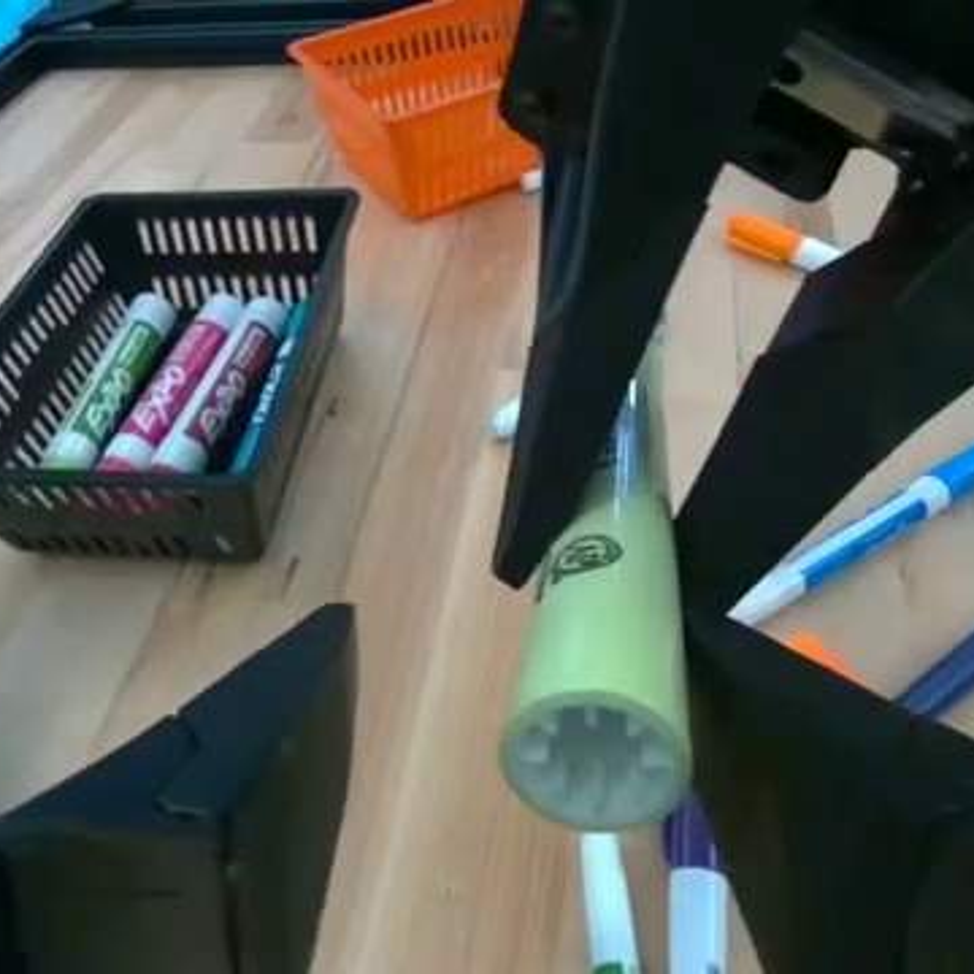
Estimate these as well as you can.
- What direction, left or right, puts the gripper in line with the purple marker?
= right
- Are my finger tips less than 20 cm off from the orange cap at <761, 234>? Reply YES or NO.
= NO
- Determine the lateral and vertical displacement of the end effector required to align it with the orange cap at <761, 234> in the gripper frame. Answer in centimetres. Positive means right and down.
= [12.2, -3.4]
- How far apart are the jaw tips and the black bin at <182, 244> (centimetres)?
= 29.0
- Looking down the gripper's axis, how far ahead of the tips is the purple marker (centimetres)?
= 6.1
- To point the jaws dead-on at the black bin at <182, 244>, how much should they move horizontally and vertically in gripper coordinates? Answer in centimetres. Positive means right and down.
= [-11.3, -3.0]
